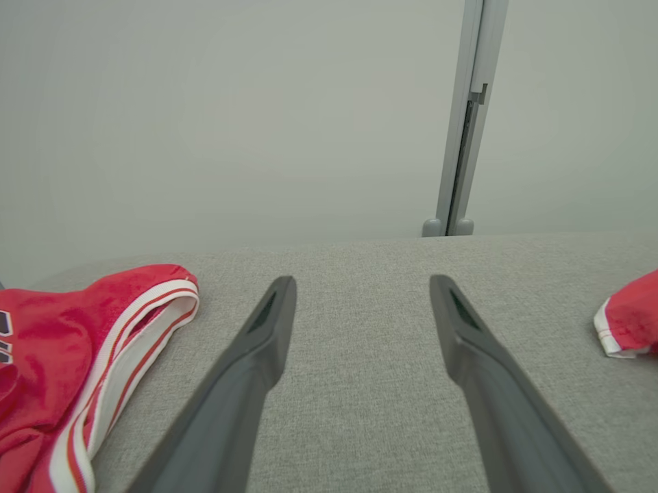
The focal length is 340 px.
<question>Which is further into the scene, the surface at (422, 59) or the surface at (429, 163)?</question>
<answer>The surface at (429, 163)</answer>
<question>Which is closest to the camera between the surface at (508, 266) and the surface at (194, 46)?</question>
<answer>The surface at (508, 266)</answer>
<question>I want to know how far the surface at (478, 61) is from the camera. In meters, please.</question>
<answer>0.569 m</answer>
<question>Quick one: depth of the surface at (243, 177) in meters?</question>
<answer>0.668 m</answer>
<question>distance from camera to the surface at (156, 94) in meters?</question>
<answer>0.597 m</answer>
